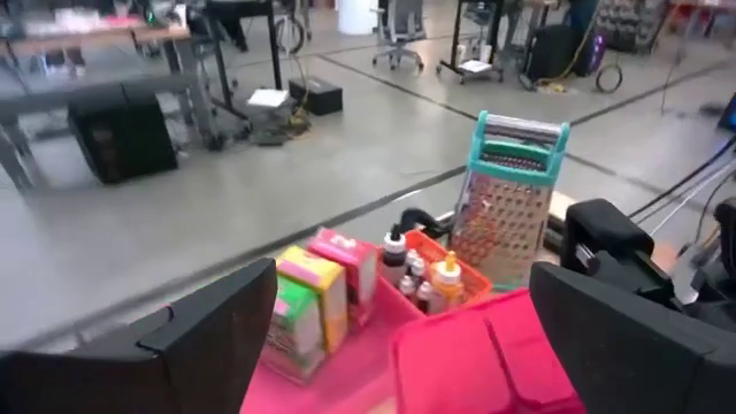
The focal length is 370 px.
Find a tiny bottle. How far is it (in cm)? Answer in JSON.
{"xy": [445, 277], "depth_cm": 44.8}
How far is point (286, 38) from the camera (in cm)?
345.8
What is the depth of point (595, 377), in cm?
8.1
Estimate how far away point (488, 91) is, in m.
4.161
